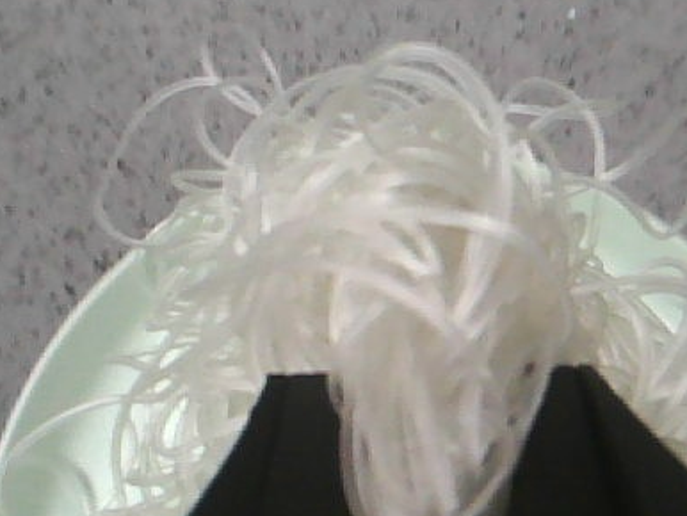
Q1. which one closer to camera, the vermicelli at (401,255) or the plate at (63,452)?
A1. The vermicelli.

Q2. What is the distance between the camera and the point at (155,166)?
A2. 255 millimeters.

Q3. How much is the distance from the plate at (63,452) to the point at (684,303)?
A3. 151 millimeters.

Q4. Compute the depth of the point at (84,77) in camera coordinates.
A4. 269 millimeters.

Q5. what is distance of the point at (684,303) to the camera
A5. 216 millimeters.

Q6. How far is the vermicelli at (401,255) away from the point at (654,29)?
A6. 192 millimeters.

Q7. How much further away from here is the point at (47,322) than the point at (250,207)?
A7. 78 millimeters.

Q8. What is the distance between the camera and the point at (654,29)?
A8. 275 millimeters.

